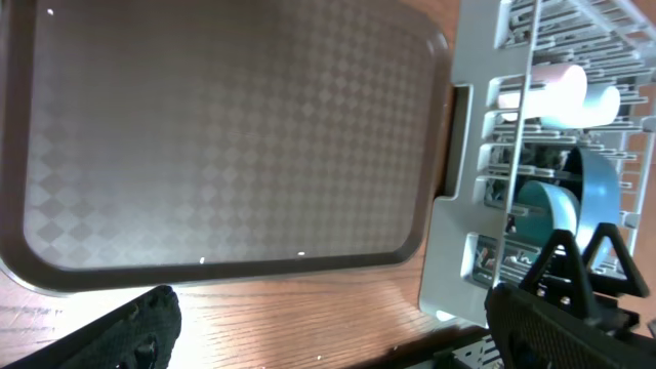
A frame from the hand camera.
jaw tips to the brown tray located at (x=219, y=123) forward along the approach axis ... 8.3 inches.
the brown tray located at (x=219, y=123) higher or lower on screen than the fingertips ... Higher.
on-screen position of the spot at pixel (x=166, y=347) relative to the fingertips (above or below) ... Below.
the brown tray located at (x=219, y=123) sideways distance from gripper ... Left 3.8 inches.
